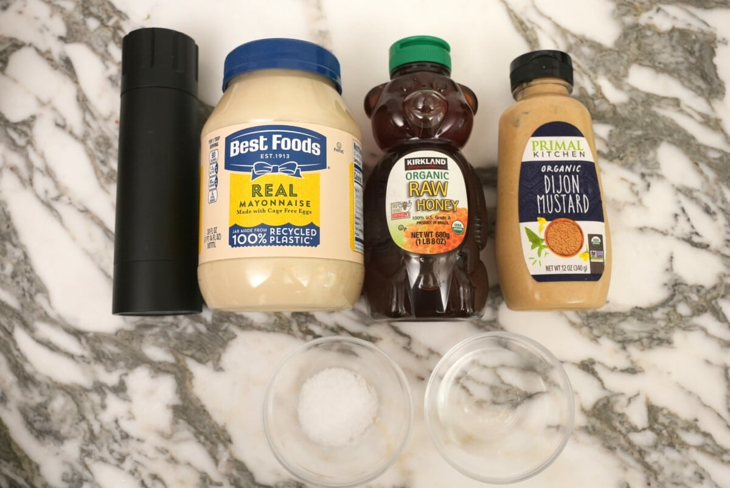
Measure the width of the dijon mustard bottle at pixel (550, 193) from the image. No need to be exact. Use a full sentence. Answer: To fit around the dijon mustard bottle at pixel (550, 193), the fingers should spread 7 centimeters.
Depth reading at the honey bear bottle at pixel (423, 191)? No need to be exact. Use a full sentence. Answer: The honey bear bottle at pixel (423, 191) has a depth from the camera of 61 centimeters.
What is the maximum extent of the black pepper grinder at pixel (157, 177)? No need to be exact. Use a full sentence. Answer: The span of the black pepper grinder at pixel (157, 177) along its longest direction is 19 centimeters.
